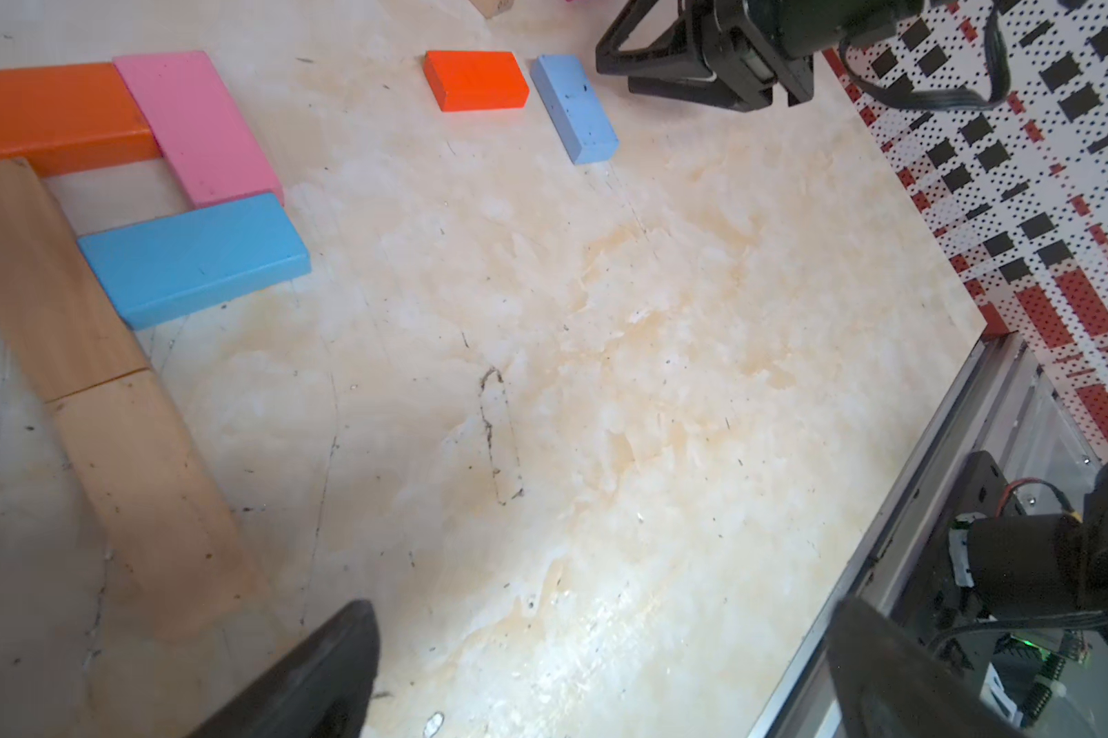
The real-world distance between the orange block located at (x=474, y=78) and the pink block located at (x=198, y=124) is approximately 12.3 cm.
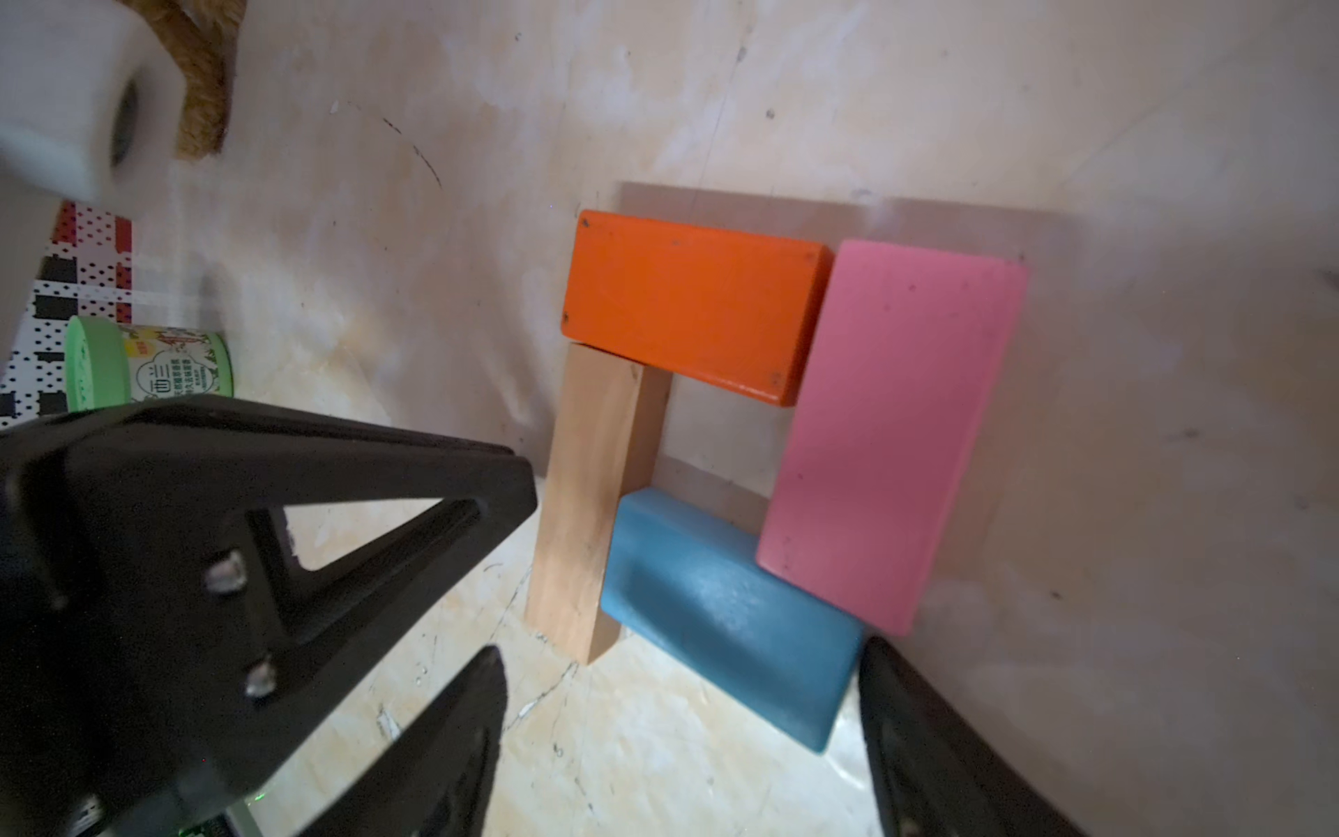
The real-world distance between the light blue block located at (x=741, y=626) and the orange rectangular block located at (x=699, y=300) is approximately 6.3 cm.
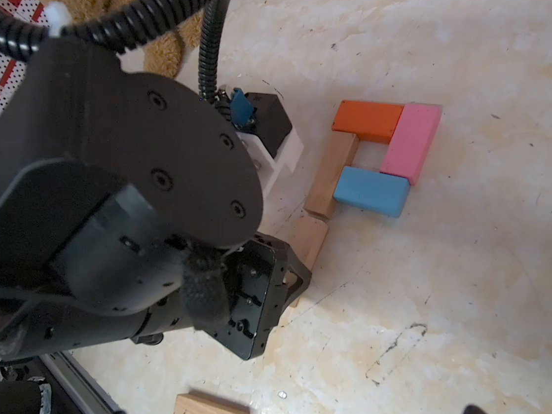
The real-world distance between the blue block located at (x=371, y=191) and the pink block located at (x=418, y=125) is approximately 6.2 cm.
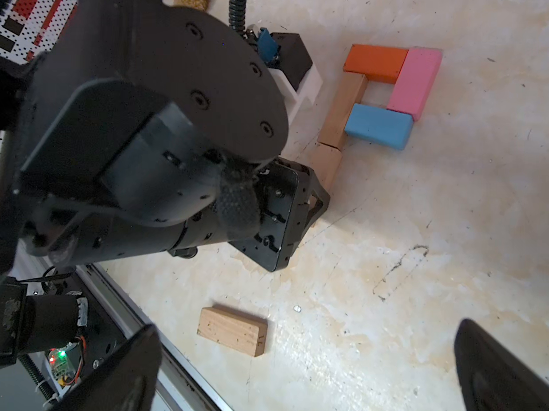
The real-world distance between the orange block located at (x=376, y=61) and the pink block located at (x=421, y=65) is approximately 4.3 cm.
